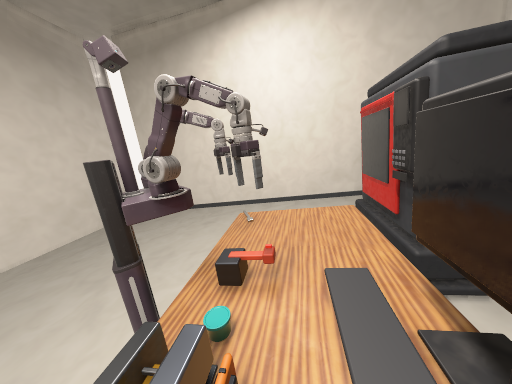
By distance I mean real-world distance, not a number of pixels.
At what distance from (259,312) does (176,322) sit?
0.276m

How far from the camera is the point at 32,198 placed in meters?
3.358

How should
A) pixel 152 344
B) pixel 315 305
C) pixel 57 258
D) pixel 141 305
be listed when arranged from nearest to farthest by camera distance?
pixel 152 344, pixel 315 305, pixel 141 305, pixel 57 258

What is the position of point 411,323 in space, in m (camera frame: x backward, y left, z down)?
(-0.525, -0.423, 0.357)

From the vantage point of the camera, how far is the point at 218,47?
13.556 feet

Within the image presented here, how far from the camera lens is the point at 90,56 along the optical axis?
2.456 ft

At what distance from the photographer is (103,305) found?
6.289ft

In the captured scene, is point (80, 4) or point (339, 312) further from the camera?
point (80, 4)

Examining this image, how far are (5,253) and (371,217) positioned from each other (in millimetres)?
5374

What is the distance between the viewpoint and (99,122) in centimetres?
465.9

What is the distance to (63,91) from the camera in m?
3.972

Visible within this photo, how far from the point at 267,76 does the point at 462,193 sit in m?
4.466

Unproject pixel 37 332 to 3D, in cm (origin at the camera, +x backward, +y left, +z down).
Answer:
(-169.5, 191.8, 123.3)

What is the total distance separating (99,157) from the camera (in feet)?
15.029

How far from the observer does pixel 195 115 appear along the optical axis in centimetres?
101.6

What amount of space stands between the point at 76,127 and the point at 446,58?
5.882 meters

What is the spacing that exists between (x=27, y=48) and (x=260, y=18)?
431.5cm

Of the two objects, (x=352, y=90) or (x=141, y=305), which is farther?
(x=352, y=90)

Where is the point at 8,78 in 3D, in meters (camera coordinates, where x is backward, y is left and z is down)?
(-3.204, 4.106, -1.883)

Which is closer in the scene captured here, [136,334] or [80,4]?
[136,334]

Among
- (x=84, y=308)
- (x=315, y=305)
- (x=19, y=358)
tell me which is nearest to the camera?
(x=315, y=305)

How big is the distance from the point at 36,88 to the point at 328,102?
5.556 meters

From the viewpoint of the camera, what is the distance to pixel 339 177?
4.317m
